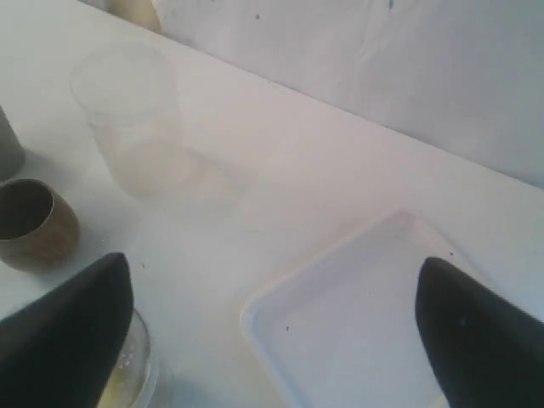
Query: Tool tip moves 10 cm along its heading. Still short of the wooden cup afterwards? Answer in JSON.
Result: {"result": true}
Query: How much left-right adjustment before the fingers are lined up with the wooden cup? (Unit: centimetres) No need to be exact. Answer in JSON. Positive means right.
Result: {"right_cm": -20}
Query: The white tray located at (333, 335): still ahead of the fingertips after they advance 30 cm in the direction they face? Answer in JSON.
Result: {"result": false}
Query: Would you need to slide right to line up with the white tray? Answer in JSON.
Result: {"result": true}
